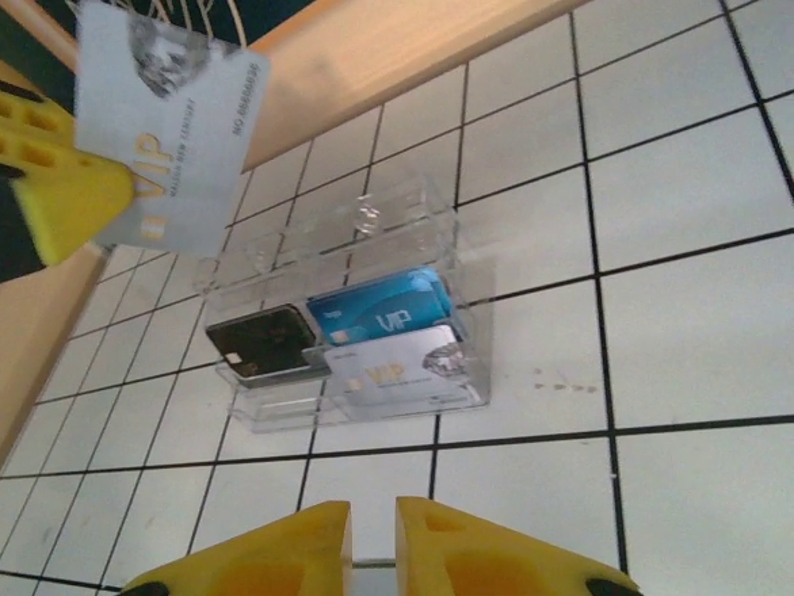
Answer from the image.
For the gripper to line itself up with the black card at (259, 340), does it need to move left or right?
Left
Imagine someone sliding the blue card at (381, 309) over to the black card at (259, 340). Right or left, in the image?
Left
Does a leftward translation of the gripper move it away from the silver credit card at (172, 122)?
No
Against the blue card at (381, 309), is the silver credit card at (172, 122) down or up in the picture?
Up
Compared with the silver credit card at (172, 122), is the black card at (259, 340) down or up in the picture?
Down
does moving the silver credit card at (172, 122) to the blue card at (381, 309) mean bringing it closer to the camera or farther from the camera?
Farther
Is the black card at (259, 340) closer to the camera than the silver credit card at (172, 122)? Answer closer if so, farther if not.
Farther
